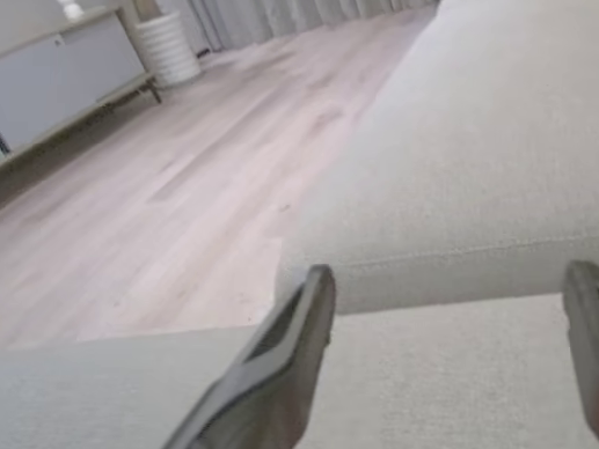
**Question:** How far apart are point 110,242 and point 201,51 in real space, point to point? In meters, please.
**Answer:** 2.64

**Question:** How far apart are point 513,249 and point 494,416 in real space, point to point? In meters, please.
**Answer:** 0.23

**Question:** How far apart are point 21,197 and point 19,53 in real space, point to point? In meters, please.
**Answer:** 0.56

